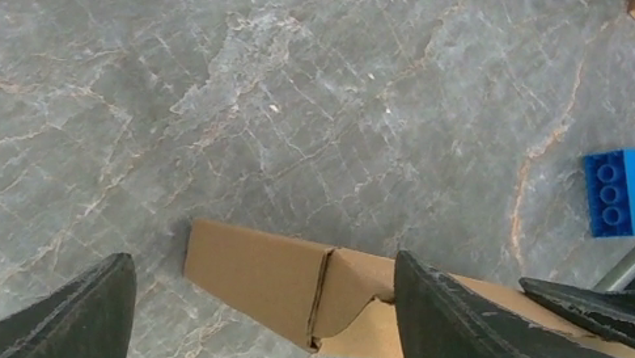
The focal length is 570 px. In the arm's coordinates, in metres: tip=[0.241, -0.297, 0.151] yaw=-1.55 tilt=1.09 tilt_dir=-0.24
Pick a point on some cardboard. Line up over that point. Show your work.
Cardboard: at (308, 286)
Where the gripper would land: (135, 273)
Offset right in the picture ≈ 0.024 m
Offset up in the picture ≈ -0.005 m
Picture right, in the arm's axes = (cos(yaw), sin(yaw)) = (cos(-1.55), sin(-1.55)) = (0.021, -1.000)
Picture up, in the arm's axes = (-sin(yaw), cos(yaw)) = (1.000, 0.021)
Move = offset right × picture right + offset up × picture up = 0.024 × (0.021, -1.000) + (-0.005) × (1.000, 0.021) = (-0.004, -0.024) m
Goal = tip + move = (0.241, -0.297) + (-0.004, -0.024) = (0.237, -0.321) m
Length of the move = √((-0.004)² + (-0.024)²) = 0.024 m
Lined up to begin with (within 0.02 m)? 0.024 ≥ 0.02, so no
